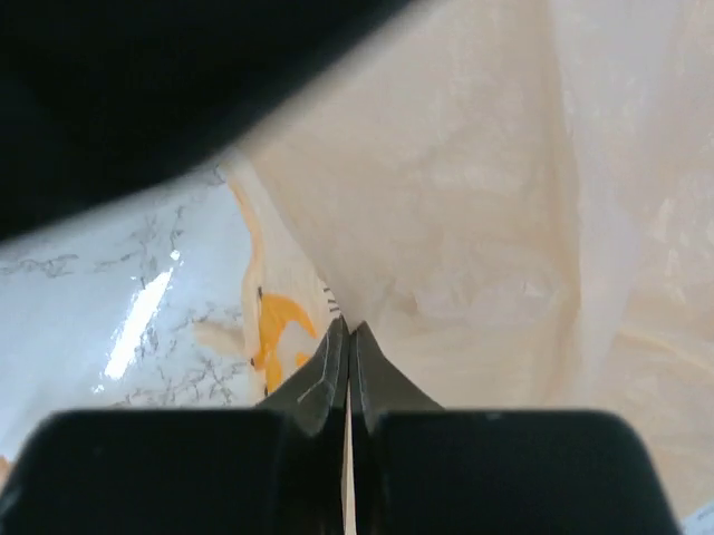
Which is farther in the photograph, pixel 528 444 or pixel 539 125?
pixel 539 125

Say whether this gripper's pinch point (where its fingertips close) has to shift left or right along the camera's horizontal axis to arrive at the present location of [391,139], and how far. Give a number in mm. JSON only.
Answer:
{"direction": "right", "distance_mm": 22}

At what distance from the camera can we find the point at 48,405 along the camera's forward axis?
23.7 centimetres

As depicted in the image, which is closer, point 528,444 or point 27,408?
point 528,444

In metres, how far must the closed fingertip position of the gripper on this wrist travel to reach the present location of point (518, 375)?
0.154

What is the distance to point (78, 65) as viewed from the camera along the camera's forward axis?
22.3 centimetres

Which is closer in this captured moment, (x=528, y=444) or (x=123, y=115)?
(x=528, y=444)

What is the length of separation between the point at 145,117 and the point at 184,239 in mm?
67

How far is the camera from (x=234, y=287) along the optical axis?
247 mm

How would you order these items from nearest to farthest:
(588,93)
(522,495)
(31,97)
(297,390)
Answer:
(522,495), (297,390), (31,97), (588,93)

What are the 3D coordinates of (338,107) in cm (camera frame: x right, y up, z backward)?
(-0.9, 8.6, -23.2)

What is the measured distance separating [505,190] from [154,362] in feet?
0.737

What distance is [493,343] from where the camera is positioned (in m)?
0.253

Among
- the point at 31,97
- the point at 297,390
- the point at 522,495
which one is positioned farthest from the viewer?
the point at 31,97

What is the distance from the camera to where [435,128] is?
0.810 ft

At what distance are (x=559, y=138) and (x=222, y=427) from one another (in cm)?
27.4

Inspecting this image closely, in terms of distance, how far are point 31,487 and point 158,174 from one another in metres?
0.233

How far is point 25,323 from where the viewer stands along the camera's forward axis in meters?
0.233

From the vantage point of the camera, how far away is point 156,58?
0.741 feet

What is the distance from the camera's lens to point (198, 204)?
24.3 cm

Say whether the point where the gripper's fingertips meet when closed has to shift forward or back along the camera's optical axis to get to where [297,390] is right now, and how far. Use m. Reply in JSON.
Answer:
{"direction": "back", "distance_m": 0.063}

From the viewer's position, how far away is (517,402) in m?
0.257

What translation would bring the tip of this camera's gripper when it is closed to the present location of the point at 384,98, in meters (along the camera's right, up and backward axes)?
(0.018, 0.114, -0.089)

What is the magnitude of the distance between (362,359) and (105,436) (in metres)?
0.075

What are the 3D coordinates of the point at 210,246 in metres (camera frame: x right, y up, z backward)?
(-0.081, 0.012, -0.245)

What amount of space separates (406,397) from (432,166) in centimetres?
18.7

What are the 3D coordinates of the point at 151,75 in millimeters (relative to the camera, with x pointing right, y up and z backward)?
(-107, 102, -228)
